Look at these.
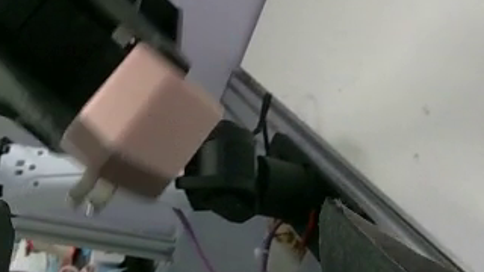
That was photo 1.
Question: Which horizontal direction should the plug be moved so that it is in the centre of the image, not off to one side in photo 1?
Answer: Right.

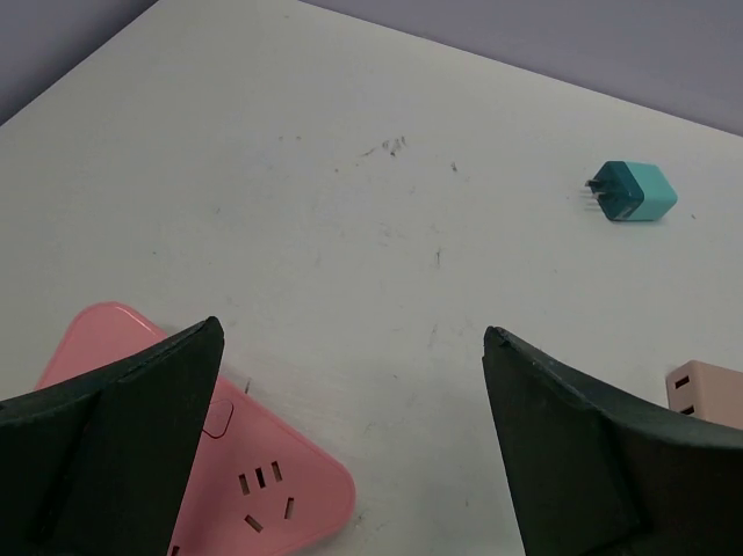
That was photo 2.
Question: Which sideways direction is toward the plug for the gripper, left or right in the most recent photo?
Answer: Right.

